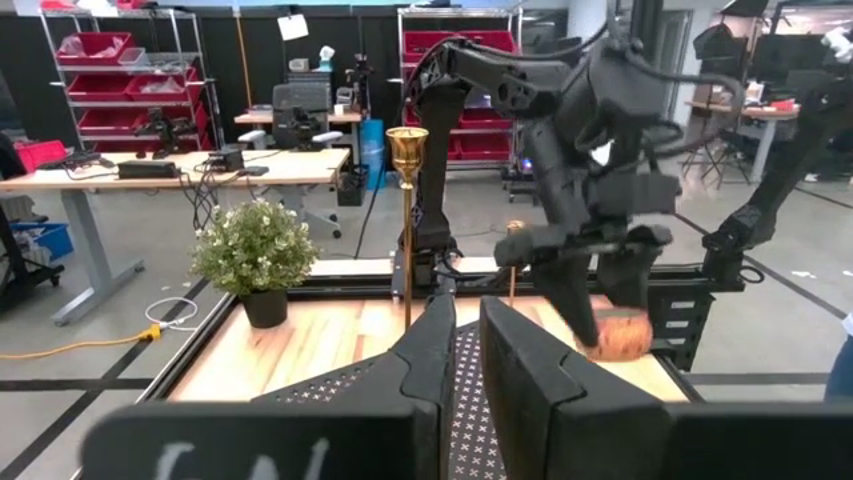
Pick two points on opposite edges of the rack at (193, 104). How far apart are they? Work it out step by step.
Physical size ≈ 143.1 cm
Opposite edges: (52, 81), (210, 77)
Apparent size = √((210 − 52)² + (81 − 77)²) = 158 px
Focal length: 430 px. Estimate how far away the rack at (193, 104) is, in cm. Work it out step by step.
Distance from the camera = focal length × physical size / apparent size = 430 × 143.1 / 158 = 389.4 cm
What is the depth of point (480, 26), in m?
4.346
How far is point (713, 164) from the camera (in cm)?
469.1
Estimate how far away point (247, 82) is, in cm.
418.4
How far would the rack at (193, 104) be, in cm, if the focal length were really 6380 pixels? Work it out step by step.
Distance from the camera = focal length × physical size / apparent size = 6380 × 143.1 / 158 = 5778.3 cm
